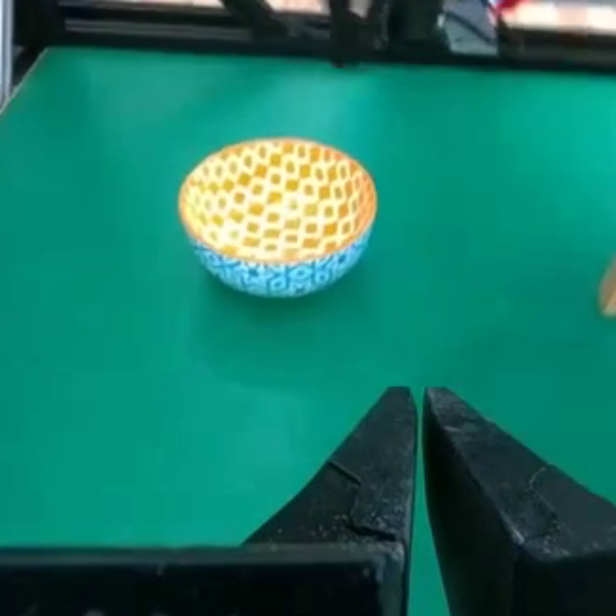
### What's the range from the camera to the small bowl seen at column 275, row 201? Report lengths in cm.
The small bowl seen at column 275, row 201 sits about 42.8 centimeters away.

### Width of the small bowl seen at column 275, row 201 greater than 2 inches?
yes

